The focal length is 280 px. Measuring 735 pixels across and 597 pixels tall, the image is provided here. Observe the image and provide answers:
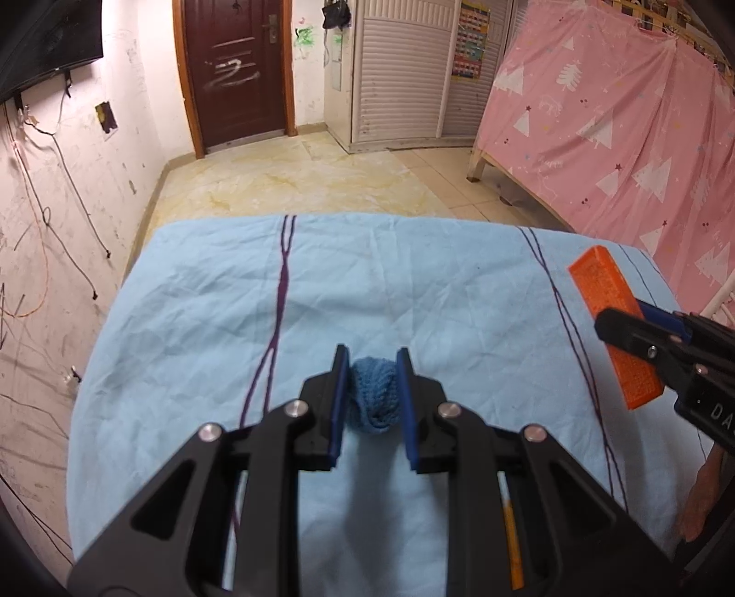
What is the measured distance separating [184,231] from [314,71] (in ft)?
7.64

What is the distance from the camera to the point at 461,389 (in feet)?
0.46

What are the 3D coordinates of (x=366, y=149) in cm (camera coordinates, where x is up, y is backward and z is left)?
(104.3, -192.0, 4.1)

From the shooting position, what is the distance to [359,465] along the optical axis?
0.11m

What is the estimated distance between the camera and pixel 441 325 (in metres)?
0.16

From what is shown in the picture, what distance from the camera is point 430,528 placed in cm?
9.3

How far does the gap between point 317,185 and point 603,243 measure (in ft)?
5.23

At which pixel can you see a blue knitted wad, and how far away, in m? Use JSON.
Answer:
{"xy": [372, 390], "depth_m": 0.112}

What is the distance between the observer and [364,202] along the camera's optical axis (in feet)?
4.96

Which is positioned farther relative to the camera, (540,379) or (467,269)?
(467,269)

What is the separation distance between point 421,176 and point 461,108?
87.6cm

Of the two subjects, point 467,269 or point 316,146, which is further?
point 316,146

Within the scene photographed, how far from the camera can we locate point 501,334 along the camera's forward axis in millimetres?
161

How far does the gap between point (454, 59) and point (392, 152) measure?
93.8cm

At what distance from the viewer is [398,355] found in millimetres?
116

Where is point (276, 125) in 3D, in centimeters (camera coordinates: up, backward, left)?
(141.3, -202.3, 81.2)

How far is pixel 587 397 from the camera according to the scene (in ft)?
0.44

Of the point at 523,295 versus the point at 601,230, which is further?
the point at 601,230
